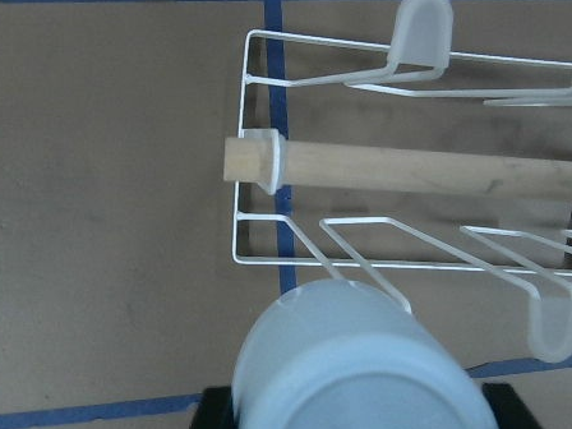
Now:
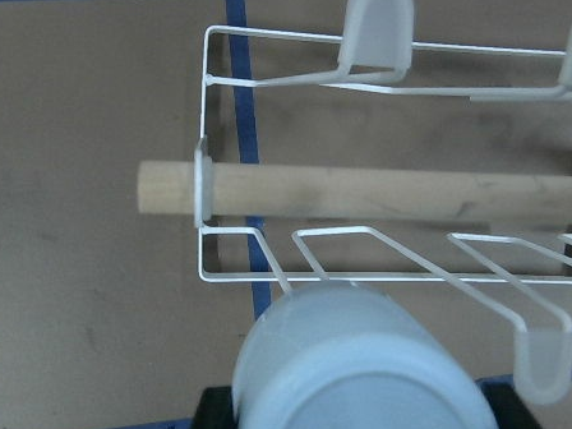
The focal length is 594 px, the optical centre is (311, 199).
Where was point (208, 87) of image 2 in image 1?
[247, 85]
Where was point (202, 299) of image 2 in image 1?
[234, 280]
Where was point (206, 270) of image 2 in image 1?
[238, 253]
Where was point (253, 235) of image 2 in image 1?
[284, 222]
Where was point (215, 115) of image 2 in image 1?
[251, 112]
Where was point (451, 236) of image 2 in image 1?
[464, 229]
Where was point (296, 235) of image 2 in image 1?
[323, 223]
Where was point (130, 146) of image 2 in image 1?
[173, 137]
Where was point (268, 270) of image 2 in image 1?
[296, 255]
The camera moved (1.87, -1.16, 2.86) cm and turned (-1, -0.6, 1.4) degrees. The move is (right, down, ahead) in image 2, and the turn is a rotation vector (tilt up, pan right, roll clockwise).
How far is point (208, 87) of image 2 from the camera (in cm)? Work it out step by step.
Match in image 1: (247, 85)
Lens distortion: small
Without the rotation = (247, 85) rotated by (1, 0.6, -1.4) degrees = (250, 76)
Disparity in x = 250 - 208 = 42 px
Pixels from centre = 250 - 311 = -61 px
Depth = (focal length * move right - pixels from centre * move ahead) / disparity = (594 * 1.87 - (-61) * 2.86) / 42 = (1110.78 - (-174.46)) / 42 = 1285.24 / 42 = 30.6 cm
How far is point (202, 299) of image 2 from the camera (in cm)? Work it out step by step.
Match in image 1: (234, 280)
Lens distortion: small
Without the rotation = (234, 280) rotated by (1, 0.6, -1.4) degrees = (242, 271)
Disparity in x = 242 - 202 = 40 px
Pixels from centre = 242 - 311 = -69 px
Depth = (focal length * move right - pixels from centre * move ahead) / disparity = (594 * 1.87 - (-69) * 2.86) / 40 = (1110.78 - (-197.34)) / 40 = 1308.12 / 40 = 32.7 cm
